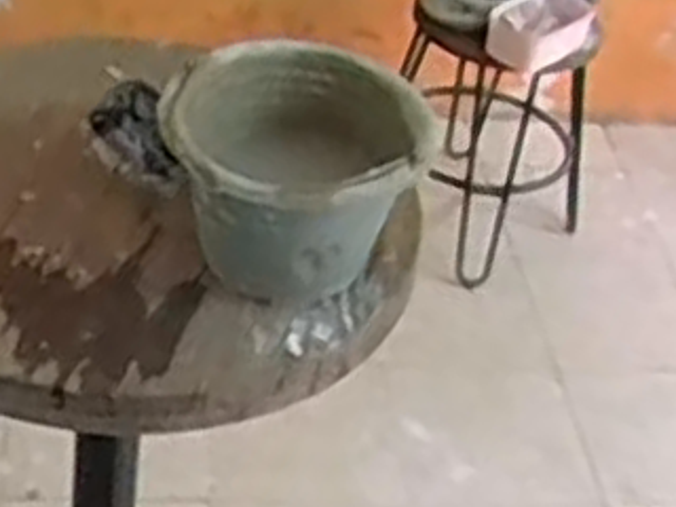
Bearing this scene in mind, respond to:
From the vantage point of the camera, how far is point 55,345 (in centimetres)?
121.4

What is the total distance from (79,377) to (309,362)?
20.1 centimetres

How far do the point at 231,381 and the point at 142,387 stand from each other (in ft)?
0.253

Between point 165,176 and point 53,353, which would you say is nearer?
point 53,353

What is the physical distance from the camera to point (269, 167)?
1235 millimetres

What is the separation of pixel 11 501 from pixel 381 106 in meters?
1.040

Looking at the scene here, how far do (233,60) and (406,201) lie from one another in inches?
8.28

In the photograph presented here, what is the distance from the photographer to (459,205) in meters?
2.544

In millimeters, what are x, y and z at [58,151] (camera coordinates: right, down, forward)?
(-271, -99, 1359)

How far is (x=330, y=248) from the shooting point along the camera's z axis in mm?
1251

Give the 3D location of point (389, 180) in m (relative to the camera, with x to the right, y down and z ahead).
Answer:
(0.044, -0.062, 1.192)

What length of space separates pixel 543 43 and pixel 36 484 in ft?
3.444

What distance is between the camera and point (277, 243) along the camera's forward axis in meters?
1.248

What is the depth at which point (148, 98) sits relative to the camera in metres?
1.430

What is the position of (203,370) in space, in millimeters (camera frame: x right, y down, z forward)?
(-114, 99, 1204)

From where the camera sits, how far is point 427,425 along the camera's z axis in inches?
90.49

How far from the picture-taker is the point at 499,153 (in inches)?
112.02

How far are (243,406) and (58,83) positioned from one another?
54.7 centimetres

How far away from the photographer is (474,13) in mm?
2336

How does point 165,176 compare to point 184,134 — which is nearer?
point 184,134
